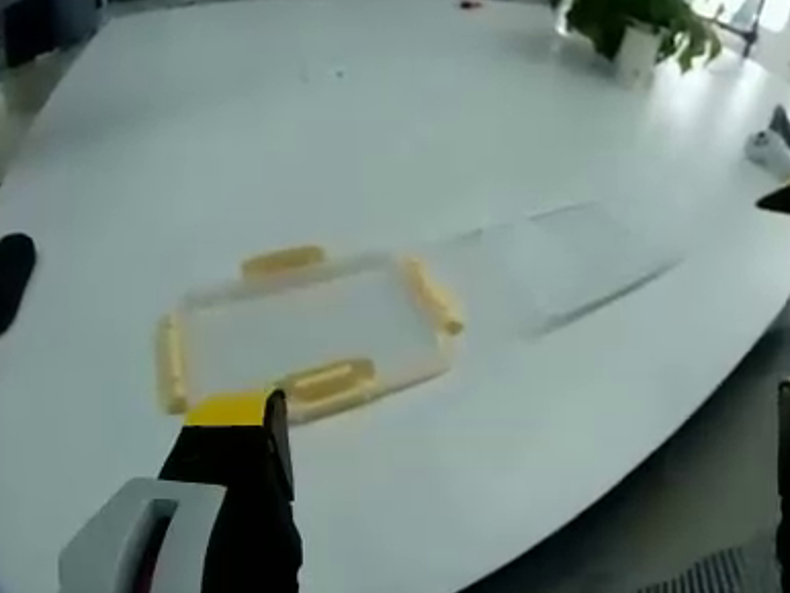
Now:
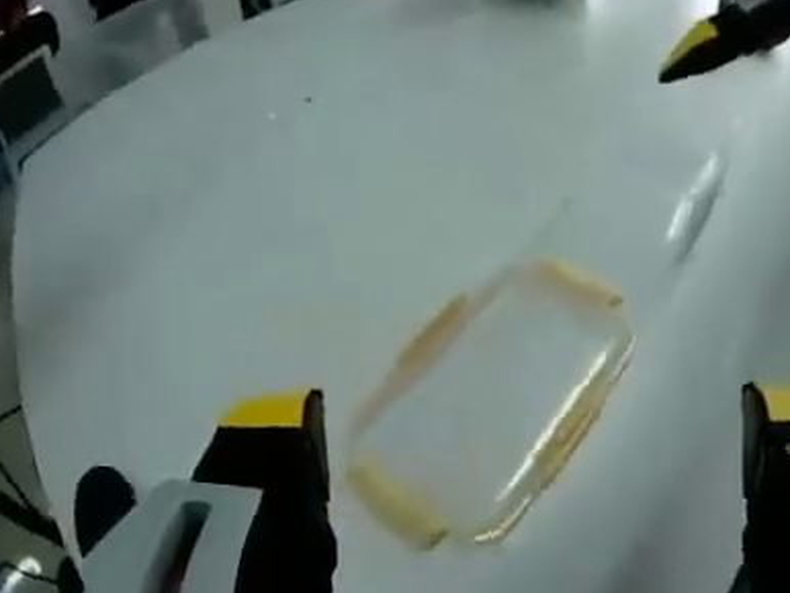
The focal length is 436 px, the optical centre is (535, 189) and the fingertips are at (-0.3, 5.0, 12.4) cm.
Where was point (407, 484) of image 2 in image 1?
[189, 357]
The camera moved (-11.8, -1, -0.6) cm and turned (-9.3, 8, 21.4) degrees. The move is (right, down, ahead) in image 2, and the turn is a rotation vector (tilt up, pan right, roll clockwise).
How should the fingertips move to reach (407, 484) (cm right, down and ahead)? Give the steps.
Match in image 1: (189, 357)
Lens distortion: too large to triangulate
Depth ~ 18.8 cm
Right of the camera ~ -6.9 cm
Down from the camera ~ 15.9 cm
From the fingertips = (right, down, depth) - fingertips = (-6.9, 15.9, 18.8) - (-0.3, 5.0, 12.4) = (-6.6, 10.9, 6.4) cm
Between the fingers? no
